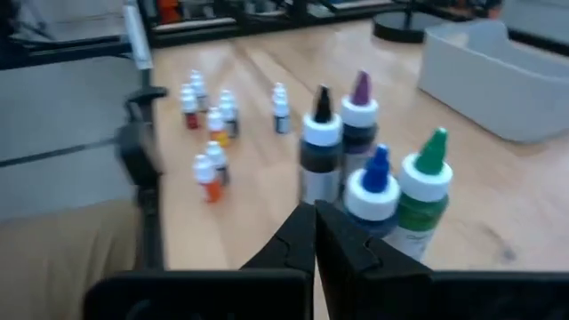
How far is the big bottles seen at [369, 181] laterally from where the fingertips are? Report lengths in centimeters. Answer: 3.2 centimetres right
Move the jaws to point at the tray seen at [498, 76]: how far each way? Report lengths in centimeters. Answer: 22.5 centimetres right, 3.3 centimetres up
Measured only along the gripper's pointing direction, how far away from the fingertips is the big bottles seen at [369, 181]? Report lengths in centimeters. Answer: approx. 4.0 centimetres
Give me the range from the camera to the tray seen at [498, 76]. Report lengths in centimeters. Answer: approx. 31.7 centimetres
